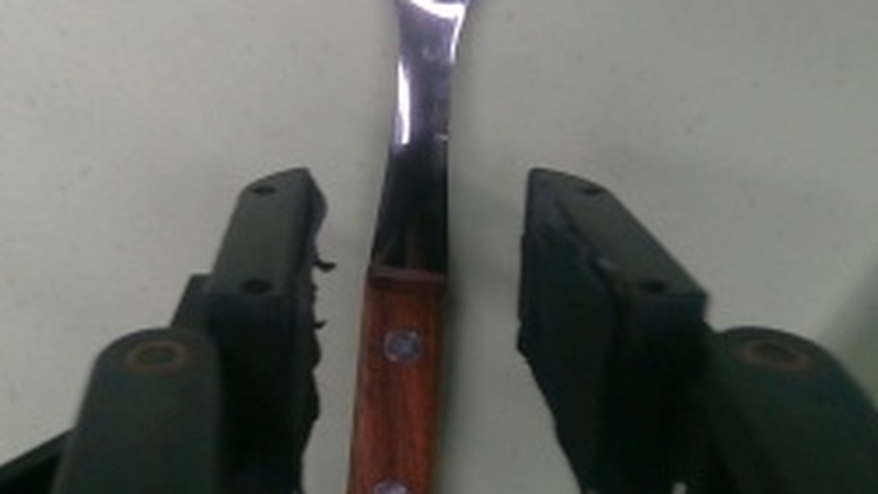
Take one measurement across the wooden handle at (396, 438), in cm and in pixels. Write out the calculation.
Physical span ≈ 1.4 cm
Edges: (355, 435), (436, 442)
Span in the image = √((436 - 355)² + (442 - 435)²) = 81 px
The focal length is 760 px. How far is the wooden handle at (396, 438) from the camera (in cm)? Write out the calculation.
Depth = focal length · physical span / span in the image = 760 · 1.4 / 81 = 13.1 cm
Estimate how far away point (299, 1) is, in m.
0.124
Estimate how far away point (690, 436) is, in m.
0.069
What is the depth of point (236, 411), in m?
0.073
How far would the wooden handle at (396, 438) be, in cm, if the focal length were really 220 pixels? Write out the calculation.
Depth = focal length · physical span / span in the image = 220 · 1.4 / 81 = 3.8 cm
